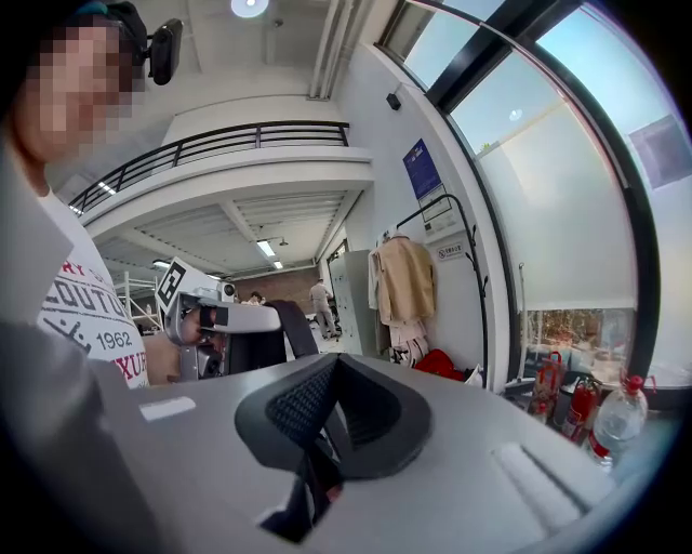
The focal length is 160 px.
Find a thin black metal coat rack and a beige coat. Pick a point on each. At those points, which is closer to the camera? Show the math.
Thin black metal coat rack: pixel (481, 284), depth ≈ 75.4 cm
Beige coat: pixel (404, 262), depth ≈ 136.2 cm
Depths: 75.4 < 136.2
Closer to the camera: thin black metal coat rack
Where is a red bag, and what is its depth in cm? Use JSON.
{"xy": [438, 364], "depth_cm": 112.9}
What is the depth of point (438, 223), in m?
1.183
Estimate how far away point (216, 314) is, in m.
0.145
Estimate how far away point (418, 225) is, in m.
1.396
